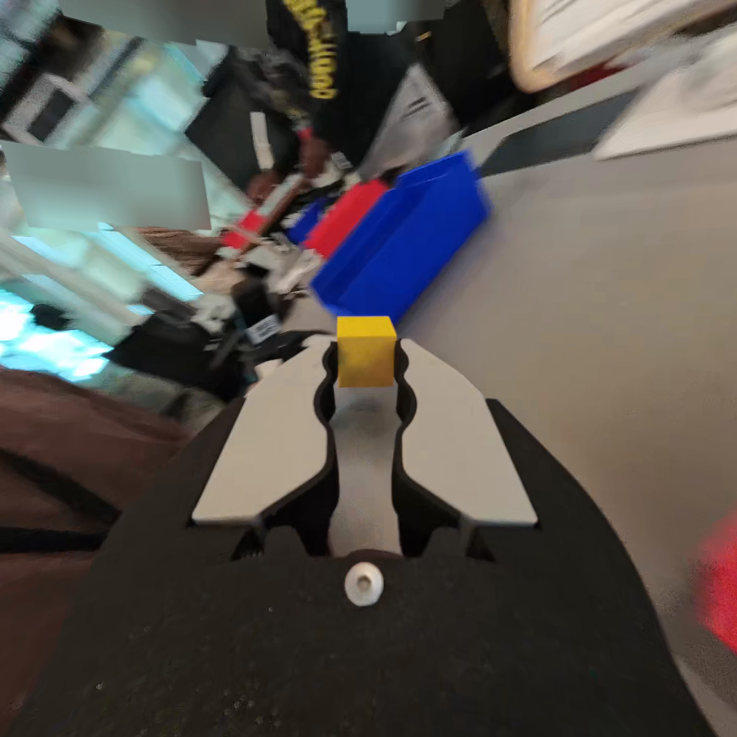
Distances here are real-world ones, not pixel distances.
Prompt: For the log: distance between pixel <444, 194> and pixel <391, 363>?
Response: About 1.3 feet

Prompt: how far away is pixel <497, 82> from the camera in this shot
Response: About 4.7 feet

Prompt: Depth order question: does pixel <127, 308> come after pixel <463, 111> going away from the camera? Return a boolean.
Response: True

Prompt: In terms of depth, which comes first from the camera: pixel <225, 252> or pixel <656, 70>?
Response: Pixel <656, 70>

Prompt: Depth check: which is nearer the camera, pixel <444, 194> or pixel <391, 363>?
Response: Pixel <391, 363>

